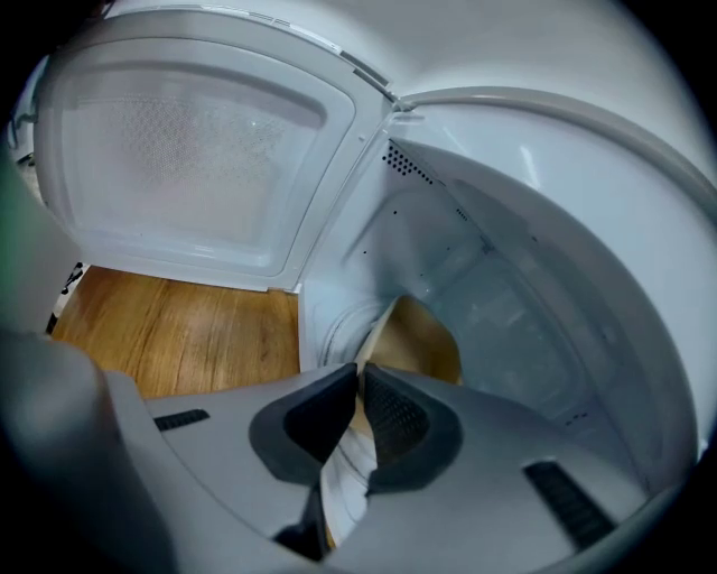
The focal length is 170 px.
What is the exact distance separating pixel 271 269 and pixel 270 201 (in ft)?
0.298

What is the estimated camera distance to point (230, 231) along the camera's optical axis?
156mm

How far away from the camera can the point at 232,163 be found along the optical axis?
0.108 meters

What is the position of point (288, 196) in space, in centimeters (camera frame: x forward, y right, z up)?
(14.9, -7.2, 8.8)

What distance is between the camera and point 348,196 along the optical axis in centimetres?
15.8

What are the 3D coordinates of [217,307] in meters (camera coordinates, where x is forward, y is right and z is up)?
(0.167, -0.171, -0.026)

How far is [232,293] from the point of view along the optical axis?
189mm

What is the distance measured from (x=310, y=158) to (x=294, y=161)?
1.6 centimetres

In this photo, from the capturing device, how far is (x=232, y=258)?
0.584 feet

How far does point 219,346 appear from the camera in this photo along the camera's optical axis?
0.485 ft

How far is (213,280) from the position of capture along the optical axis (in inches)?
7.14

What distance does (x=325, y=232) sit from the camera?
18.7cm

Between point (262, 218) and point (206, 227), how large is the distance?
0.065 meters

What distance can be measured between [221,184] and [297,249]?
0.352 ft

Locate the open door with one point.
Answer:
(189, 156)

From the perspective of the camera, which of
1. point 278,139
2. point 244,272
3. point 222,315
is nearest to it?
point 278,139

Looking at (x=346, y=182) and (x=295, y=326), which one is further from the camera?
(x=295, y=326)

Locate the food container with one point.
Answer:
[421,335]
